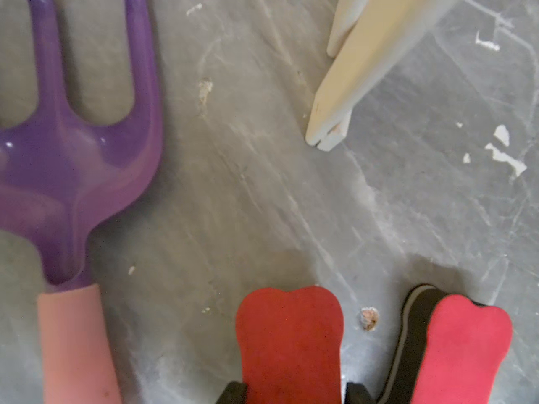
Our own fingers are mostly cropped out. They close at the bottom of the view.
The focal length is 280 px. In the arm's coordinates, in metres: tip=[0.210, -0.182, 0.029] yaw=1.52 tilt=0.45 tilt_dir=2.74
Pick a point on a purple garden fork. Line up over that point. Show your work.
Purple garden fork: at (40, 178)
Going straight down, the gripper lands at: (290, 398)
Offset right in the picture ≈ -0.084 m
Offset up in the picture ≈ 0.071 m
Picture right, in the arm's axes = (cos(yaw), sin(yaw)) = (cos(1.52), sin(1.52)) = (0.051, 0.999)
Picture up, in the arm's axes = (-sin(yaw), cos(yaw)) = (-0.999, 0.051)
Move = offset right × picture right + offset up × picture up = -0.084 × (0.051, 0.999) + 0.071 × (-0.999, 0.051) = (-0.075, -0.080) m
Target = tip + move = (0.210, -0.182) + (-0.075, -0.080) = (0.135, -0.262) m
Distance to move = √((-0.075)² + (-0.080)²) = 0.110 m
Already lined up (within 0.02 m)? 0.110 ≥ 0.02, so no
